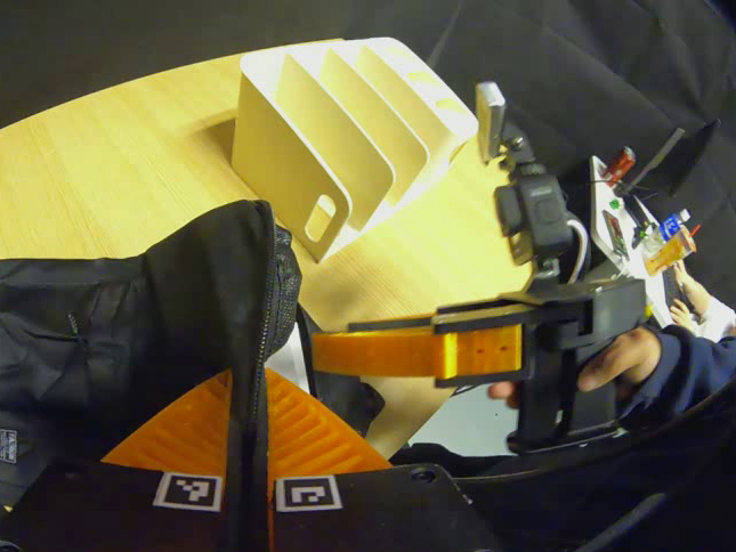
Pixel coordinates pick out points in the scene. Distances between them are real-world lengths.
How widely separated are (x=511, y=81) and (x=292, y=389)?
1.361 metres

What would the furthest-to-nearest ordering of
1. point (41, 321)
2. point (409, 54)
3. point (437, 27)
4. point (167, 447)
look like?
point (437, 27) > point (409, 54) > point (41, 321) > point (167, 447)

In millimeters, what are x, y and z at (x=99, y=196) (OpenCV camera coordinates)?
(-354, -118, 379)

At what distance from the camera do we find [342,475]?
0.079 m

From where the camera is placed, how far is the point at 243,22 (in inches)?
21.42

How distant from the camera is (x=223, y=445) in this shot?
0.288 feet

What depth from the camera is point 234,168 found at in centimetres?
49.1

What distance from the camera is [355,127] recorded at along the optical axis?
0.414 metres

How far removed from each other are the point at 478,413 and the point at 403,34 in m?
1.547

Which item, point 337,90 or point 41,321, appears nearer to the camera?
point 41,321

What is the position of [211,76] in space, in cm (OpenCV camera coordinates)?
(-28.5, -45.4, 57.6)

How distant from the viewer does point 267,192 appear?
46.6 cm

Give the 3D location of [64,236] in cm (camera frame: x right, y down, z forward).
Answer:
(-37.3, -4.8, 33.6)

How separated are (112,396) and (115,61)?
0.621 m

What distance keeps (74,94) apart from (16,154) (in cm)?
17.8

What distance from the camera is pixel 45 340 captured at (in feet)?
0.734

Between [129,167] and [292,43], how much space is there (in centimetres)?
58.2

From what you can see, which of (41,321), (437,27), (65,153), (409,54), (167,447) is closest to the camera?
(167,447)

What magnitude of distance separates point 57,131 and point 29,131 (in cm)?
5.9

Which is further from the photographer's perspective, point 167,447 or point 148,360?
point 148,360

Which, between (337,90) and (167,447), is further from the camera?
(337,90)

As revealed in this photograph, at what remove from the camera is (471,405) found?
4.580 ft

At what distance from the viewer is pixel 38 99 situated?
1.146 feet
